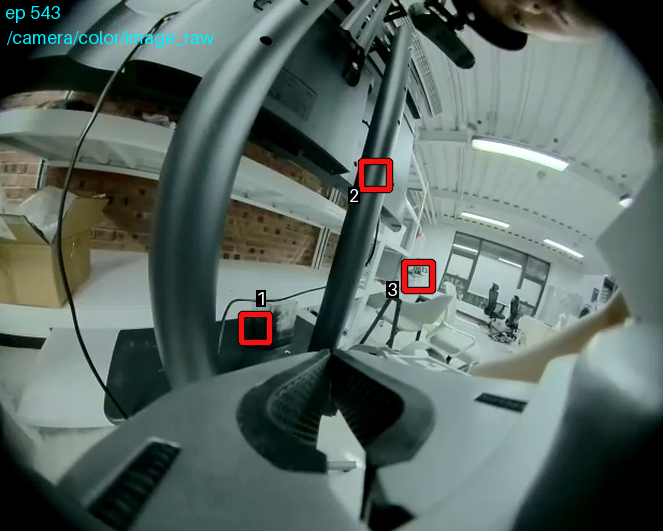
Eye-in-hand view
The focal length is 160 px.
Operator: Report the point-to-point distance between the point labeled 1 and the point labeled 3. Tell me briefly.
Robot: About 4.52 m, straight-line.
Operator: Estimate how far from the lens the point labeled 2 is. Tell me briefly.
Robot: It's roughly 0.20 m from the lens.
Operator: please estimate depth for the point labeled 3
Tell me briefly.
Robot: 4.08 m from the camera.
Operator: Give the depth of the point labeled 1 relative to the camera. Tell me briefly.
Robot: 0.34 m or so.
